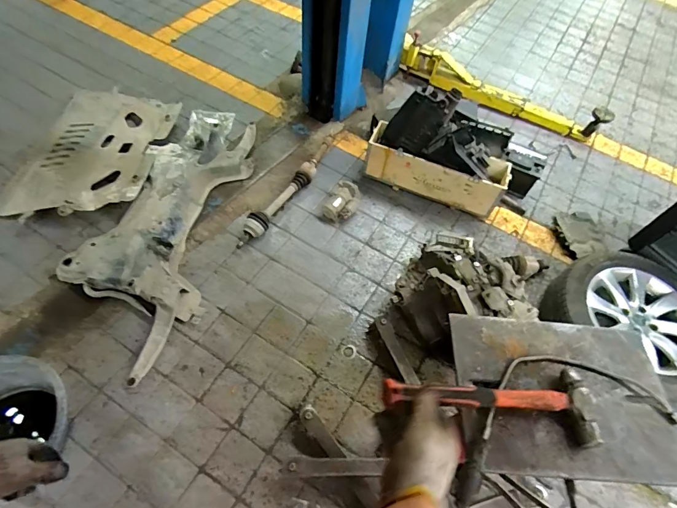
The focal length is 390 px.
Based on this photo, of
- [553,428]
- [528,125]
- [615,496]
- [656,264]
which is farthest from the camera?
[528,125]

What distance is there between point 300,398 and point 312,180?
109.4 cm

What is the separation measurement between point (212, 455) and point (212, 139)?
4.472 ft

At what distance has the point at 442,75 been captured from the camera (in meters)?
2.40

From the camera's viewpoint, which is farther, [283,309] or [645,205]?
[645,205]

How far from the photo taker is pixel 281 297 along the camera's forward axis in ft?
5.37

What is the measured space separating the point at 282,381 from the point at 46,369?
30.51 inches

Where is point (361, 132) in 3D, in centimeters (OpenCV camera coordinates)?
(13.4, -70.6, 226.9)

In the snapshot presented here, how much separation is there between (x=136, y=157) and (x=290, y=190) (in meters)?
0.75

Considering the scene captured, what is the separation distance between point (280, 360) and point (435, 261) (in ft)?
2.29

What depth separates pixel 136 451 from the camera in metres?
1.30

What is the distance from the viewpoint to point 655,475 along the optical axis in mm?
573

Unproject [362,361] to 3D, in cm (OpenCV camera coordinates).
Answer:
(9.2, 41.8, 151.3)

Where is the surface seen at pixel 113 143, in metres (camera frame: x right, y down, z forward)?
(-1.151, -0.564, 1.994)

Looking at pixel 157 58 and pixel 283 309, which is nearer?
pixel 283 309

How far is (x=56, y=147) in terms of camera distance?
1.95 meters

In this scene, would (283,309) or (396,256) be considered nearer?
(283,309)

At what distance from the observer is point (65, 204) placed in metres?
1.70

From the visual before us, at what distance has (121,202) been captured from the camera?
1.72 m

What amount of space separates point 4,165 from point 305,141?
1.43m

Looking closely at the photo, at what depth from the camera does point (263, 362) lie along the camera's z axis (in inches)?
58.06

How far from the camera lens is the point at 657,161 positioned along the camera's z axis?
227.4cm

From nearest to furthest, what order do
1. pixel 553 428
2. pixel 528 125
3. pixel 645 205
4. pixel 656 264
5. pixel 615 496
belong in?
pixel 553 428 < pixel 615 496 < pixel 656 264 < pixel 645 205 < pixel 528 125
